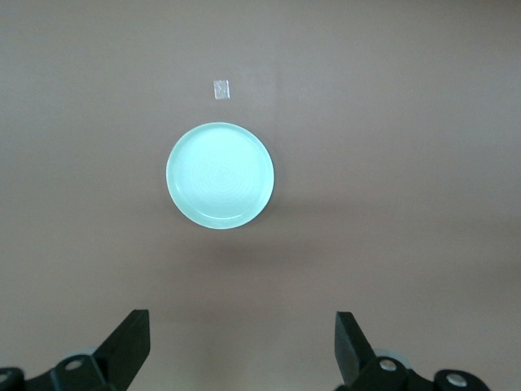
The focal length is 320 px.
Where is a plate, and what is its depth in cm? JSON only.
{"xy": [220, 166], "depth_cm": 55.4}
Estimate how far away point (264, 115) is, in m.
0.539
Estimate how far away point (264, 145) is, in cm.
54.9
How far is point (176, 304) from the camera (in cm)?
60.6
